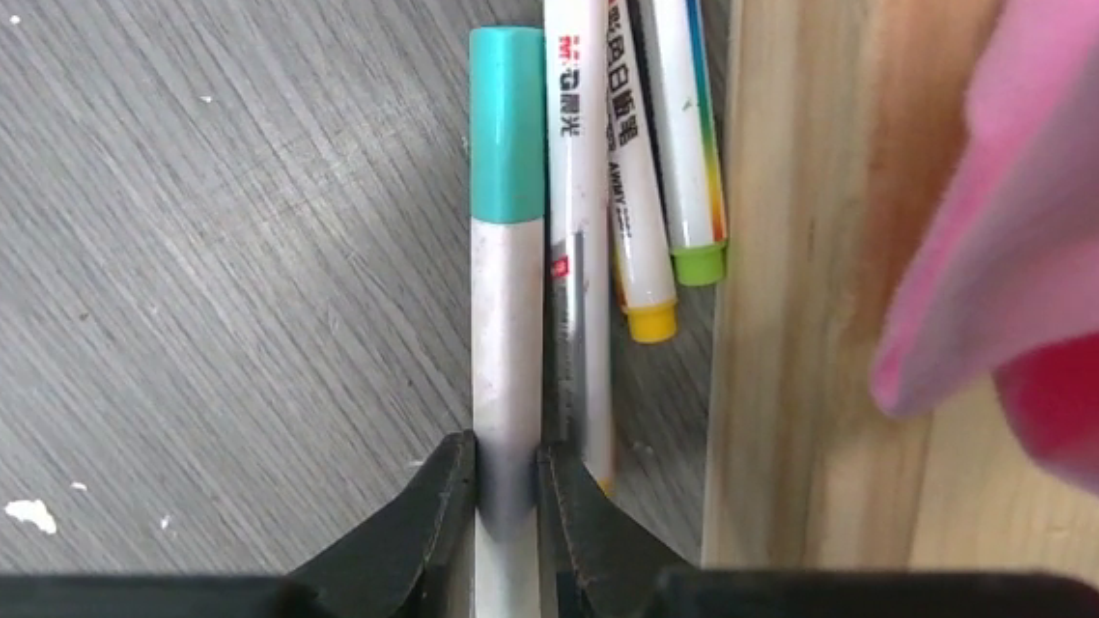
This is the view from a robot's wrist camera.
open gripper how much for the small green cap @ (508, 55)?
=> The small green cap @ (508, 55) is roughly 0.5 inches across.
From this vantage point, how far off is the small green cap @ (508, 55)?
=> Looking through the camera, the small green cap @ (508, 55) is about 4.7 inches away.
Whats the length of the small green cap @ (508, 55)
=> The estimated length of the small green cap @ (508, 55) is 1.2 inches.
